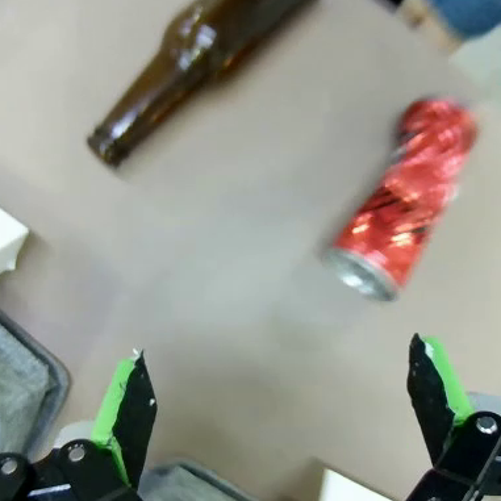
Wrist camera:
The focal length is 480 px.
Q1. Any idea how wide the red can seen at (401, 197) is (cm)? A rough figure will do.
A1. approx. 4 cm

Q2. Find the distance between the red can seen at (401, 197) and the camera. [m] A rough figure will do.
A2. approx. 0.27 m

